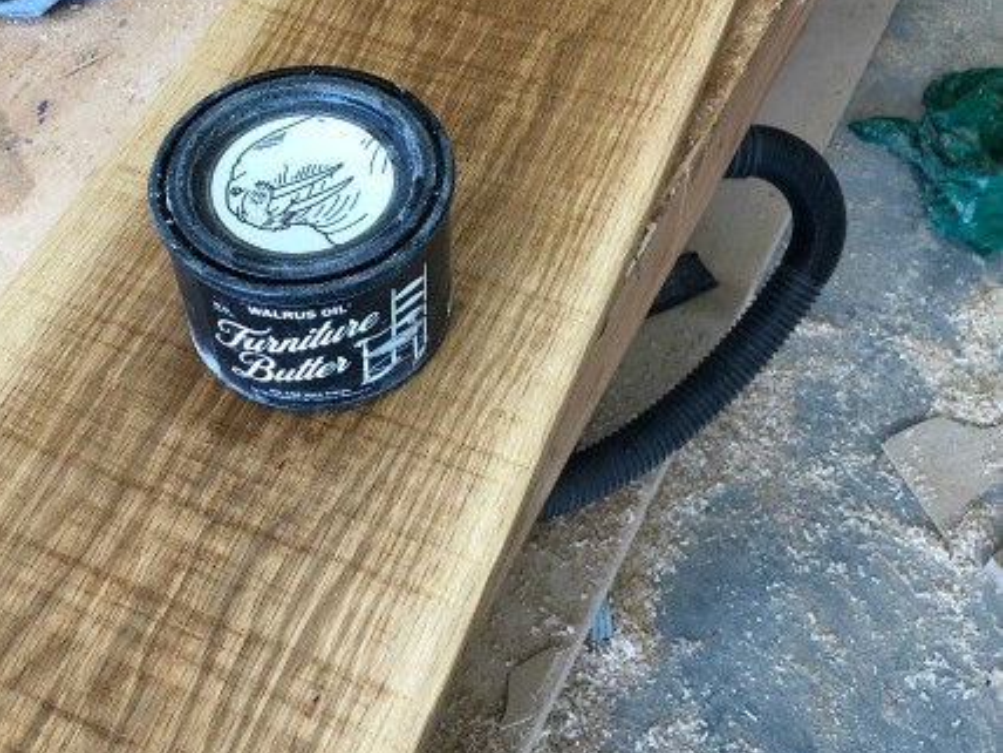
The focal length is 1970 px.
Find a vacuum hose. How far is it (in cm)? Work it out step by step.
Location: (741, 338)
Endpoints: (549, 517), (830, 170)
Size in pixels = √((830 − 549)² + (517 − 170)²) = 447 px
Actual size ≈ 21.6 cm
Depth = focal length × actual size / size in pixels = 1970 × 21.6 / 447 = 95.2 cm
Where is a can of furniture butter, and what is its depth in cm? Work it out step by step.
Location: (310, 233)
Endpoints: (284, 69), (336, 406)
Size in pixels = √((336 − 284)² + (406 − 69)²) = 341 px
Actual size ≈ 10.8 cm
Depth = focal length × actual size / size in pixels = 1970 × 10.8 / 341 = 62.4 cm
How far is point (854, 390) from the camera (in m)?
1.228
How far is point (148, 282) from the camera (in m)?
0.690
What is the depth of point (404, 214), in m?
0.615
